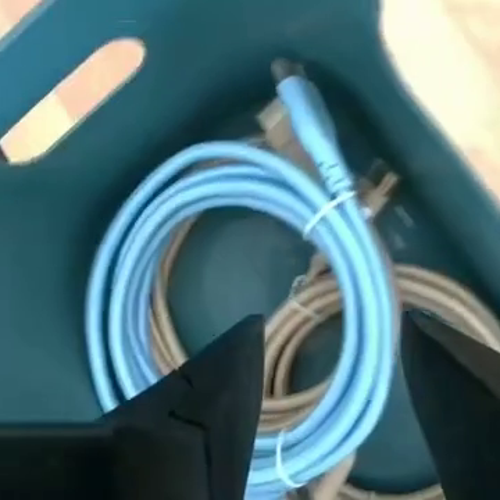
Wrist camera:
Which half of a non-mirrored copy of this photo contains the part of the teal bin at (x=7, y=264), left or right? left
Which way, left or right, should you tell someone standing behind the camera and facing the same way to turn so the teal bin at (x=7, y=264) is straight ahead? left
